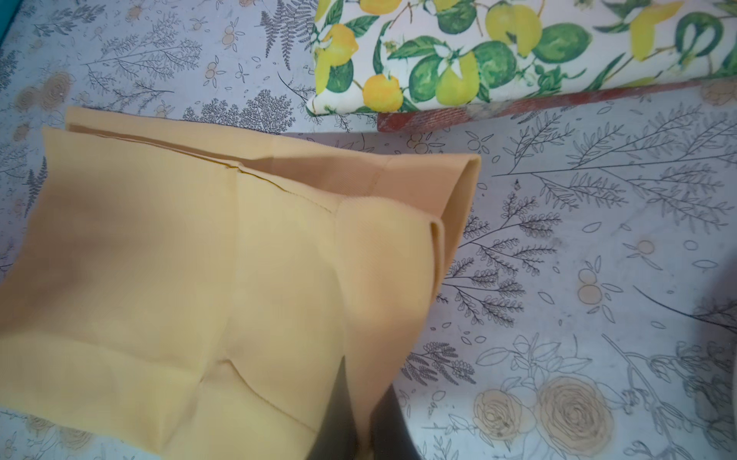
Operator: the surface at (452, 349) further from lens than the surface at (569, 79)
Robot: Yes
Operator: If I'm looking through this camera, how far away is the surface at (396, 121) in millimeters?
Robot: Approximately 172 mm.
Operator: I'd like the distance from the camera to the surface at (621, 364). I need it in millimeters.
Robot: About 148 mm from the camera.
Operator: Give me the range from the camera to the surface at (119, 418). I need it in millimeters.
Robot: Depth: 190 mm.
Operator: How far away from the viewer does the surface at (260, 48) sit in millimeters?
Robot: 240 mm from the camera.
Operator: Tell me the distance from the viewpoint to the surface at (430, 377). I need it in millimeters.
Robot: It's roughly 166 mm from the lens.
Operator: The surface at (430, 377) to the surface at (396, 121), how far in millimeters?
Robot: They're about 157 mm apart.
